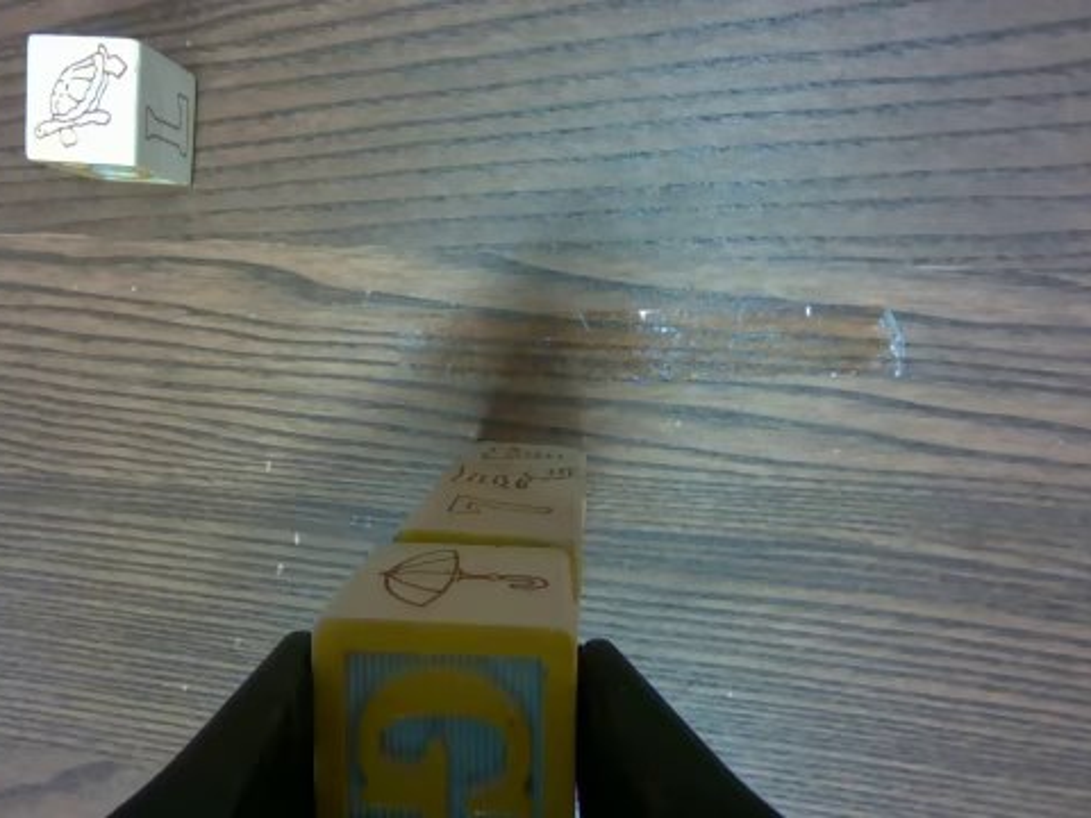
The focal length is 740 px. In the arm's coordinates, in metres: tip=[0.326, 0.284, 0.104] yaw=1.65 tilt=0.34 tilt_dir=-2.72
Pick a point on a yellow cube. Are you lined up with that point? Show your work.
Yellow cube: at (444, 660)
Where the gripper would land: (469, 676)
Gap right in the image ≈ -0.001 m
Gap up in the image ≈ 0.008 m
Image right, in the arm's axes = (cos(yaw), sin(yaw)) = (cos(1.65), sin(1.65)) = (-0.079, 0.997)
Image up, in the arm's axes = (-sin(yaw), cos(yaw)) = (-0.997, -0.079)
Move = gap right × image right + gap up × image up = -0.001 × (-0.079, 0.997) + 0.008 × (-0.997, -0.079) = (-0.008, -0.002) m
Target = tip + move = (0.326, 0.284) + (-0.008, -0.002) = (0.318, 0.282) m
Distance to move = √((-0.008)² + (-0.002)²) = 0.008 m
Lined up (within 0.02 m)? 0.008 < 0.02, so yes
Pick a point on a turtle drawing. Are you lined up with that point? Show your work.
Turtle drawing: at (80, 87)
Where the gripper would land: (469, 676)
Gap right in the image ≈ -0.107 m
Gap up in the image ≈ 0.103 m
Image right, in the arm's axes = (cos(yaw), sin(yaw)) = (cos(1.65), sin(1.65)) = (-0.079, 0.997)
Image up, in the arm's axes = (-sin(yaw), cos(yaw)) = (-0.997, -0.079)
Move = gap right × image right + gap up × image up = -0.107 × (-0.079, 0.997) + 0.103 × (-0.997, -0.079) = (-0.094, -0.115) m
Target = tip + move = (0.326, 0.284) + (-0.094, -0.115) = (0.232, 0.169) m
Distance to move = √((-0.094)² + (-0.115)²) = 0.149 m
Lined up (within 0.02 m)? 0.149 ≥ 0.02, so no
